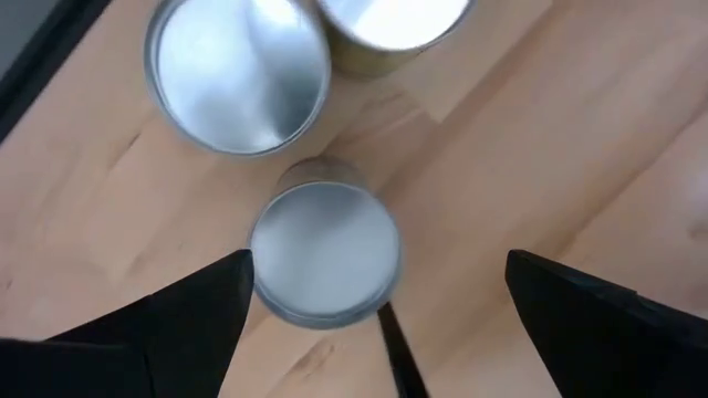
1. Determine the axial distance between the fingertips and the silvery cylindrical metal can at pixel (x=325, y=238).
3.7 cm
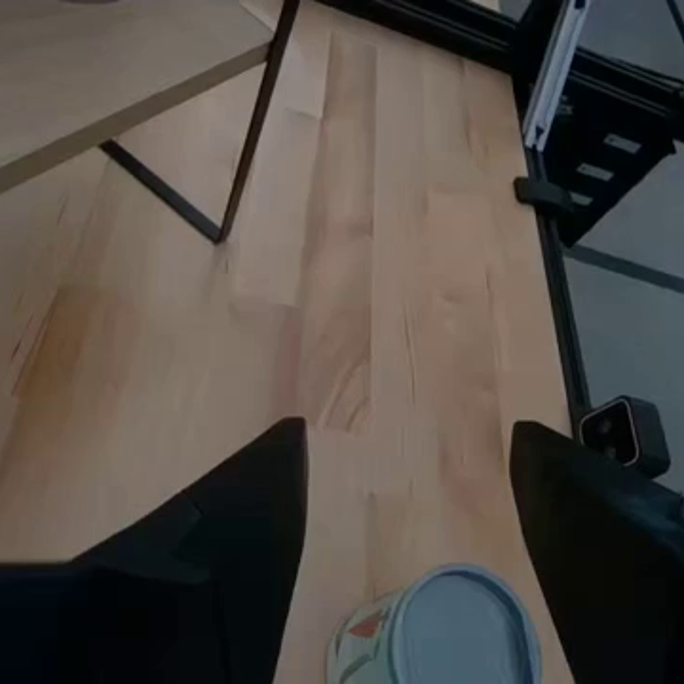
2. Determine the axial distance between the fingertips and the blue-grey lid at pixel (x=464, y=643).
9.3 cm
